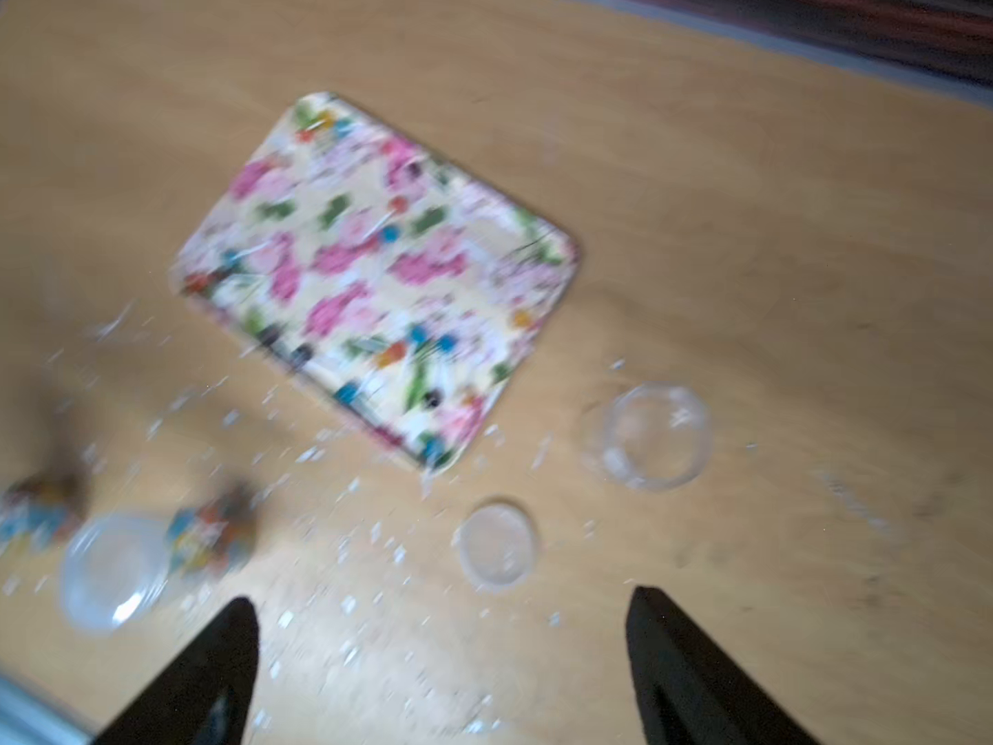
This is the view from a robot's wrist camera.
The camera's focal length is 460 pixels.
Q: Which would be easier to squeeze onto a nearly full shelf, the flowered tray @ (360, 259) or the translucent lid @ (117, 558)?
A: the translucent lid
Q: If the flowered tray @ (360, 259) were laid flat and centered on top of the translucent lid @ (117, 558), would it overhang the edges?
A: yes
